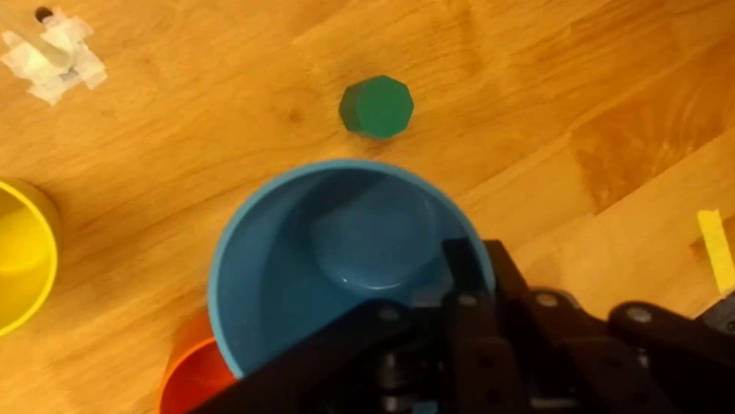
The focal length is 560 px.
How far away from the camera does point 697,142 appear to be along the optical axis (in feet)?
1.60

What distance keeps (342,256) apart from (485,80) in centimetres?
23.2

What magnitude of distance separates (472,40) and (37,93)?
0.926 ft

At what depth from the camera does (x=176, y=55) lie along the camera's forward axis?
13.34 inches

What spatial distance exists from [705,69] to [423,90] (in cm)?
26.7

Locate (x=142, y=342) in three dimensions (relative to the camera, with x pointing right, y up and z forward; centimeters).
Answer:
(-14.4, -8.6, 35.5)

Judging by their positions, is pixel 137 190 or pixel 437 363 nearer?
pixel 437 363

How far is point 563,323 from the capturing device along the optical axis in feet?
0.39

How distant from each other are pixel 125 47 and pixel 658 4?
0.40 meters

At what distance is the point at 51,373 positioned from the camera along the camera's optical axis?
0.34m

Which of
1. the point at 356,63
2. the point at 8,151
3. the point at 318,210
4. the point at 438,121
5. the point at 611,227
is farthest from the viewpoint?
the point at 611,227

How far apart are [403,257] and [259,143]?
169 mm

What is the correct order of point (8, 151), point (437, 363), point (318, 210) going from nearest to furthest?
point (437, 363), point (318, 210), point (8, 151)

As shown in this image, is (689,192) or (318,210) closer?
(318,210)

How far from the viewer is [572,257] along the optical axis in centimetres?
46.0

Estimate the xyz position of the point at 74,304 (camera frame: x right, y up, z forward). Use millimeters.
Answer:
(-178, -59, 339)

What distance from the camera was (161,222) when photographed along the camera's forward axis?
13.74 inches

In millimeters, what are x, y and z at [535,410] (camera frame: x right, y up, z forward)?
(29, -35, 95)

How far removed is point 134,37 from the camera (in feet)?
1.08

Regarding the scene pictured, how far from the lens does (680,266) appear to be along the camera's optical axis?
0.50 m

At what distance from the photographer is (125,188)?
1.113ft

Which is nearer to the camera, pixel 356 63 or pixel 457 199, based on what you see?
pixel 356 63

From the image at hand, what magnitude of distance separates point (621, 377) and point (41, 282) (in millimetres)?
292
